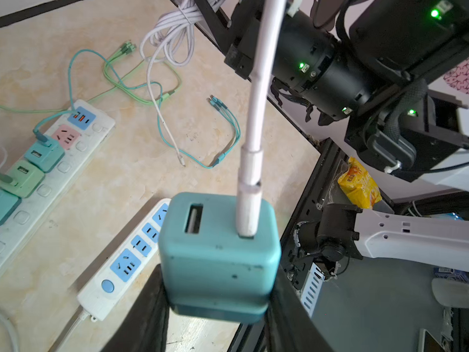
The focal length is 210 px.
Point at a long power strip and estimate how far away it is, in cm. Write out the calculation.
Pixel: (104, 290)
Edges: (118, 247), (143, 267)
Apparent size = sqrt((143 - 118)**2 + (267 - 247)**2) = 32 px
Physical size ~ 4.9 cm
Depth = focal length * physical size / apparent size = 210 * 4.9 / 32 = 32.2 cm
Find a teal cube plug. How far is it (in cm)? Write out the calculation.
Pixel: (218, 268)
Edges: (159, 249), (279, 264)
Apparent size = sqrt((279 - 159)**2 + (264 - 249)**2) = 121 px
Physical size ~ 3.8 cm
Depth = focal length * physical size / apparent size = 210 * 3.8 / 121 = 6.6 cm
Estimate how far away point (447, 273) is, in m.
0.59
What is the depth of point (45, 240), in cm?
32.6
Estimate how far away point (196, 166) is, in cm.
46.1
